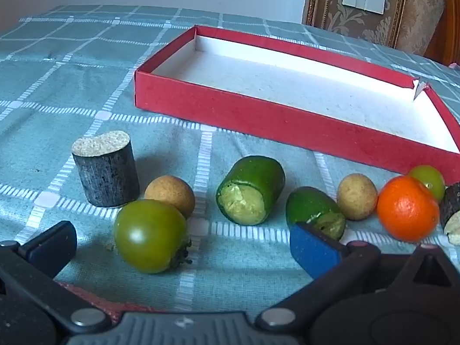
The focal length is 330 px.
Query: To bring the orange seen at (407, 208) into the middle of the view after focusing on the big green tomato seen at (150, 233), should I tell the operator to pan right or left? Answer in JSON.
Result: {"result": "right"}
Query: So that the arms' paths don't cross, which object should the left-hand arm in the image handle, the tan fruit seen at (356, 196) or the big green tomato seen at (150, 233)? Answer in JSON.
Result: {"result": "the big green tomato"}
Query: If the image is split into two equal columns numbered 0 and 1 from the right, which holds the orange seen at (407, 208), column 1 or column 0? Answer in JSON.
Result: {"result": "column 0"}
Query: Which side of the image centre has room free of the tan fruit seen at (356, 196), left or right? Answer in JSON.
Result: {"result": "left"}
